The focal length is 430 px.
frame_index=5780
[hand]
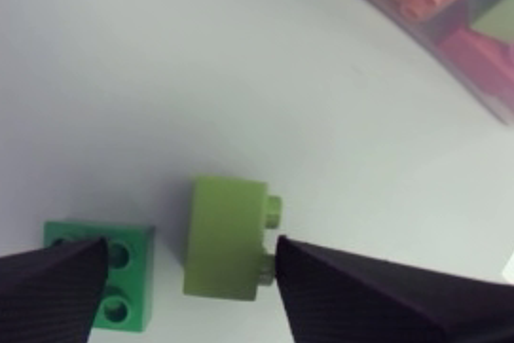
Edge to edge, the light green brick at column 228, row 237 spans 2.1 centimeters.
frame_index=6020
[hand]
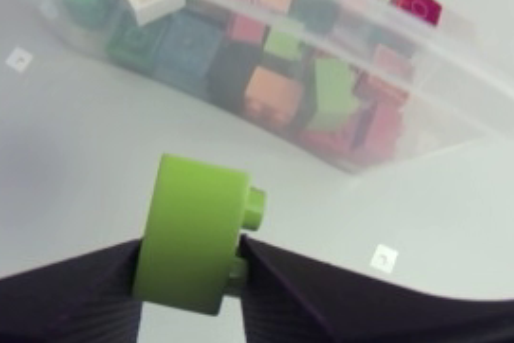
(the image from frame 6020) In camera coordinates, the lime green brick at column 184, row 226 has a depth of 8.1 centimeters.
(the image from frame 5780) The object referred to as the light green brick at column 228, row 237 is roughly 3.3 centimeters long.
